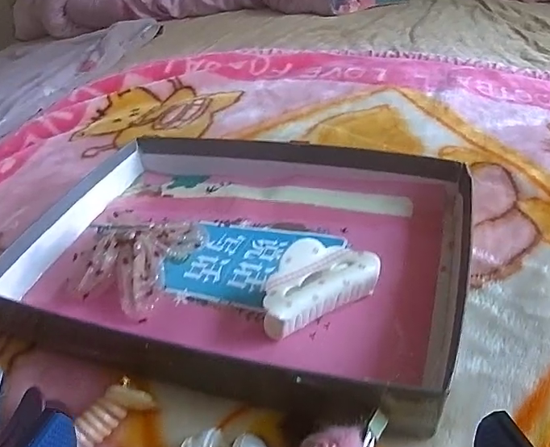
Query: In three-dimensional space, how far apart are the surface at column 519, row 119 and the surface at column 111, row 118? I need it in mm. Number only.
Result: 523
Query: How far off is the surface at column 470, row 11 from the surface at column 183, row 187? I need it in mm. Number only.
Result: 1072
Query: Depth comparison between the surface at column 183, row 187 and the surface at column 111, row 118: which is farther?
Result: surface at column 111, row 118
Query: Checking: how far is the surface at column 519, row 119 from my camera right now? I need it in mm. Number only.
Result: 539
